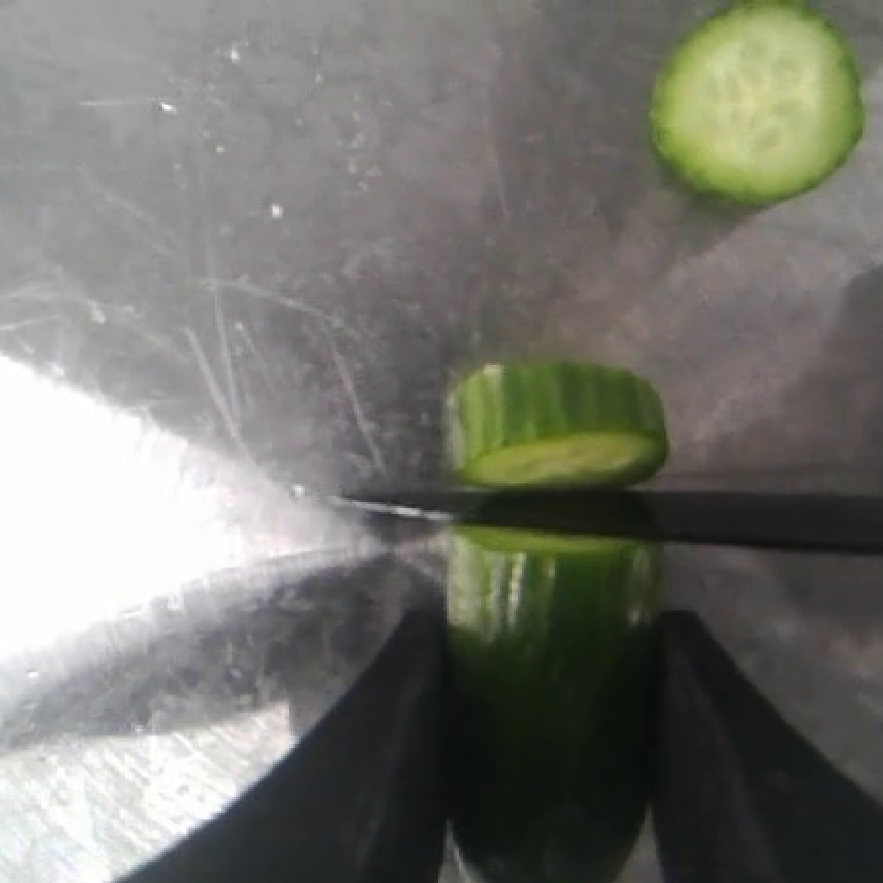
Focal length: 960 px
the plate at (149, 294) forward separation from the gripper tips along the tool axis: 11 mm
finger alignment to the plate at (149, 294): Left by 47 mm; up by 46 mm
the vegetable at (551, 745) separation from fingertips: 19 mm
tool tip to the knife at (831, 522): 43 mm
